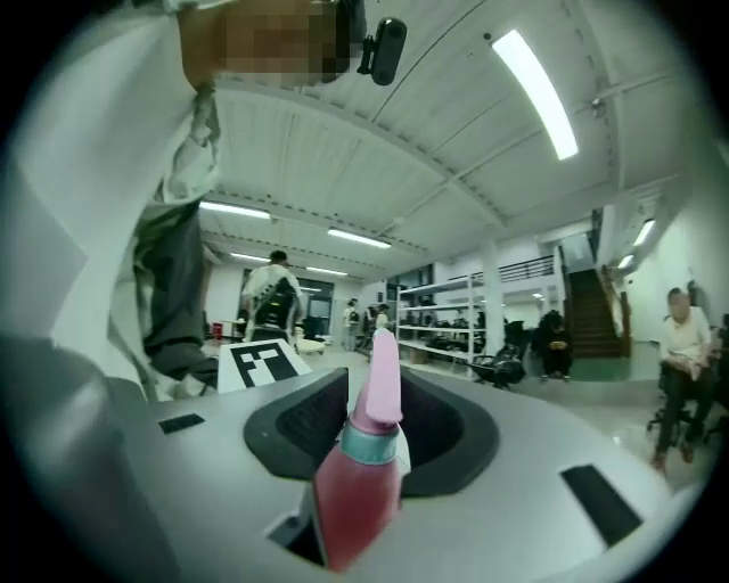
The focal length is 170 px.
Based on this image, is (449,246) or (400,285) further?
(400,285)

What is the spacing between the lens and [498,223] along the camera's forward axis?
7.550ft

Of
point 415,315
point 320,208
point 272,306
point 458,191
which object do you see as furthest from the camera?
point 415,315

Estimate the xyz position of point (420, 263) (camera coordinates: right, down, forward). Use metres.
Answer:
(1.332, -0.612, 4.248)

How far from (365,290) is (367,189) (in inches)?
145.99

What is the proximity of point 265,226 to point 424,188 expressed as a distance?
2.940m

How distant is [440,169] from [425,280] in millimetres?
3552

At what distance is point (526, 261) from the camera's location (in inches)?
131.58

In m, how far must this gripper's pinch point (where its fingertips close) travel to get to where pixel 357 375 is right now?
3.251

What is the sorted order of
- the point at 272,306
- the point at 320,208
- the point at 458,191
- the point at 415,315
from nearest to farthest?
the point at 272,306
the point at 458,191
the point at 320,208
the point at 415,315

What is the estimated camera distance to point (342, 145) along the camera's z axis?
147.0 cm

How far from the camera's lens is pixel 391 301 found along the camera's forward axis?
5041 mm

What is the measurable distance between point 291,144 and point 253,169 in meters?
0.672

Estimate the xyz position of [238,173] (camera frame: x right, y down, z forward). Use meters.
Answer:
(-1.692, -1.490, 1.687)

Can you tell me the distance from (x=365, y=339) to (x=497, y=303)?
3.407 meters

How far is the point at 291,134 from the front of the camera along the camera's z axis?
130.2 centimetres

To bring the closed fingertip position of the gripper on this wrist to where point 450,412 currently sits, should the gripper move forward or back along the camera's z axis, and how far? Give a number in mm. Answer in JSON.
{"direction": "back", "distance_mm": 56}

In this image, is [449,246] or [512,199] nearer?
[512,199]

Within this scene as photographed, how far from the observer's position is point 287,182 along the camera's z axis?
78.11 inches

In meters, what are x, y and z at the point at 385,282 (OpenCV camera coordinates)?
(0.520, -0.142, 5.170)

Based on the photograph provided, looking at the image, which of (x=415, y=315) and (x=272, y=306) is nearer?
(x=272, y=306)

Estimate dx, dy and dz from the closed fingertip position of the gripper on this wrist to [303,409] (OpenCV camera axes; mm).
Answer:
(-17, -8, -52)

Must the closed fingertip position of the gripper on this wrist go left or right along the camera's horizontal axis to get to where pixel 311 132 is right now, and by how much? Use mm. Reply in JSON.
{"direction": "left", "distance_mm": 549}

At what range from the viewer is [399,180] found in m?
1.965

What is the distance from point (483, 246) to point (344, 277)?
394.3cm

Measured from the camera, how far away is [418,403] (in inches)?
2.58

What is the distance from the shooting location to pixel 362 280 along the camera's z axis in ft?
18.349
